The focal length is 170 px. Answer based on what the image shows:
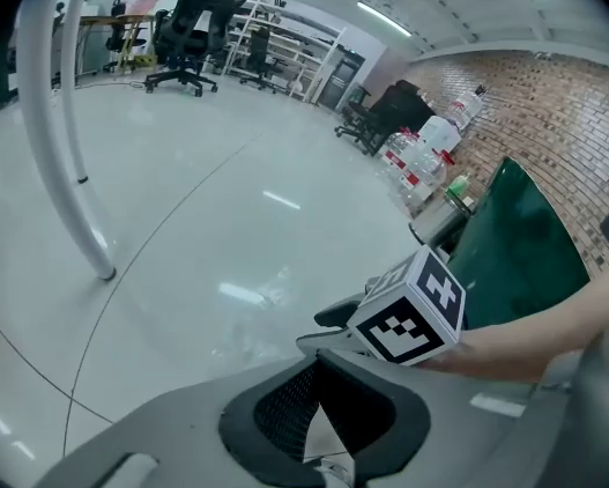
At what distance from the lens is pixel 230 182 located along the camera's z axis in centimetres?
50.0

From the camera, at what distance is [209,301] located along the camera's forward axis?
273 millimetres

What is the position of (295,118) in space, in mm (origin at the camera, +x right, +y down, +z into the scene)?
(-98, -1270, 1586)

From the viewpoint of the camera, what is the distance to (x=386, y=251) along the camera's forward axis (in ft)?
2.153

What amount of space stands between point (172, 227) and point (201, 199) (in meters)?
0.114

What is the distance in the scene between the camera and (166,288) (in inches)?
9.78

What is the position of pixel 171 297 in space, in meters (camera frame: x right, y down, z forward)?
(-0.223, 0.085, 0.244)

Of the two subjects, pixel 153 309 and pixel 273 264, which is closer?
pixel 153 309

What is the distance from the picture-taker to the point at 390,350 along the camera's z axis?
115mm

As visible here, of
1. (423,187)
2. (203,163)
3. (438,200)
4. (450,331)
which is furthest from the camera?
(423,187)

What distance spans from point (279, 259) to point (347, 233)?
0.300m

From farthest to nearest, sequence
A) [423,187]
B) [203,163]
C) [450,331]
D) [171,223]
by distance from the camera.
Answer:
1. [423,187]
2. [203,163]
3. [171,223]
4. [450,331]

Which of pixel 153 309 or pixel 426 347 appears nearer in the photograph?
pixel 426 347

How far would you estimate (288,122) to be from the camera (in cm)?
134.1

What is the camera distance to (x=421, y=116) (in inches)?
66.94

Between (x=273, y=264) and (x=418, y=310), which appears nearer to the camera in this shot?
(x=418, y=310)

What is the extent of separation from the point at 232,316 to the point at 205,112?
112.2 cm

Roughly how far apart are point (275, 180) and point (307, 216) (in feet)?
0.617

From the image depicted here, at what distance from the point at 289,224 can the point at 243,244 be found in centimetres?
15.6

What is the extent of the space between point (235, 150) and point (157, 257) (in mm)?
536

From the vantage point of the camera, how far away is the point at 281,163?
2.384 feet

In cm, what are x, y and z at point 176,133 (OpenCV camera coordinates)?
(-50.7, -45.0, 55.6)

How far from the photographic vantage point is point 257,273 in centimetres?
35.4
